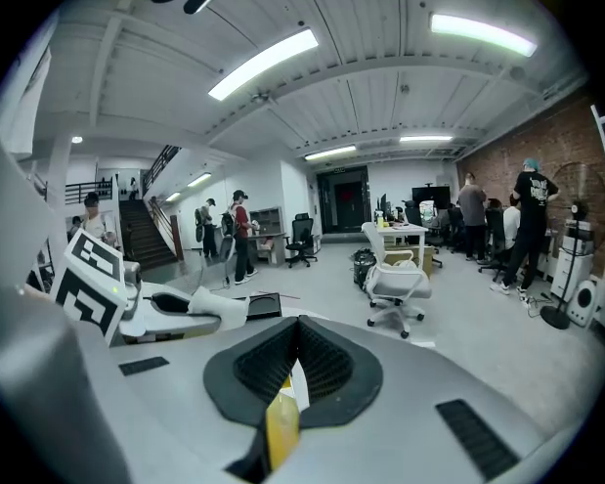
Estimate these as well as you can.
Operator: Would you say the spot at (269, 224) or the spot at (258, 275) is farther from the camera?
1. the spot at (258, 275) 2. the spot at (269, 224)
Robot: 2.
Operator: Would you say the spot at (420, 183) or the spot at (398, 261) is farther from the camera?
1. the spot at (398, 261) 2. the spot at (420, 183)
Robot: 2.
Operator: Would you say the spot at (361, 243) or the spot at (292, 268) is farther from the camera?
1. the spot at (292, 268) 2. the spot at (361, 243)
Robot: 2.
